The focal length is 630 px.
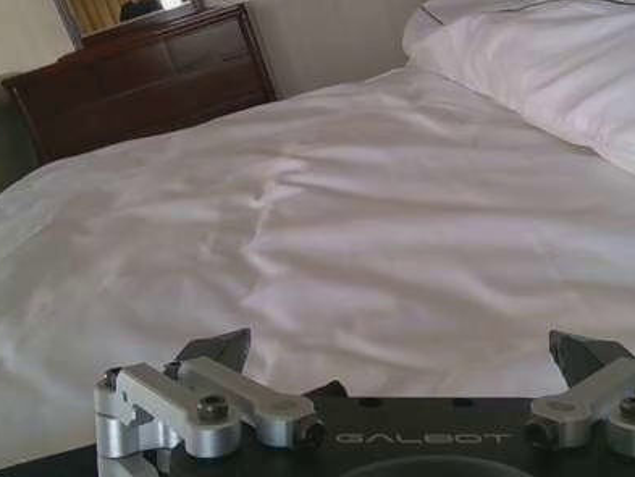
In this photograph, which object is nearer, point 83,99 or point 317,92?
point 317,92

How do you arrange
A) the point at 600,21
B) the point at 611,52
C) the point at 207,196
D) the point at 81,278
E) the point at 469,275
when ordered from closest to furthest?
the point at 469,275
the point at 611,52
the point at 600,21
the point at 81,278
the point at 207,196

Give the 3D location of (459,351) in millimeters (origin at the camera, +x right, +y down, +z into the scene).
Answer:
(95, 75, 419)

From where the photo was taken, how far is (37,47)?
11.076ft

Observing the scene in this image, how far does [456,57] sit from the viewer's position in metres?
1.020

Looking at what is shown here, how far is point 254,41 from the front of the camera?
116.69 inches

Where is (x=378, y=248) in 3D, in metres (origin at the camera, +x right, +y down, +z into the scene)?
(0.057, 0.008, 0.583)

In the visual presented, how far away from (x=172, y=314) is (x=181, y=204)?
0.349 m

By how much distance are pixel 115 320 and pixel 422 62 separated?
2.891ft

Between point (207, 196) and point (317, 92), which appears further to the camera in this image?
point (317, 92)

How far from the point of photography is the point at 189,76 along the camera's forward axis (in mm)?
2993

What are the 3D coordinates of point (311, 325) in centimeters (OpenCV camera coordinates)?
(-0.4, 7.0, 51.8)

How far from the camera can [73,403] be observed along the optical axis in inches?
20.93

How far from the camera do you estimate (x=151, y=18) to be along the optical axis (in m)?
3.305

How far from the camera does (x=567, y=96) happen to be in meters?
0.620

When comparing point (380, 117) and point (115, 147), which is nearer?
point (380, 117)

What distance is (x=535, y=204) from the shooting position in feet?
1.816

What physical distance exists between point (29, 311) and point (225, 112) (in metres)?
2.425

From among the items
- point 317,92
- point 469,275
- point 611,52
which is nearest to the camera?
point 469,275

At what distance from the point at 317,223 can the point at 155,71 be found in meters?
2.541

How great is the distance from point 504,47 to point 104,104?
257.7 cm

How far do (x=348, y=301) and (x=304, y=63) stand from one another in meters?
3.095

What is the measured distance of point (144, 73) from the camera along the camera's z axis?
9.784 feet
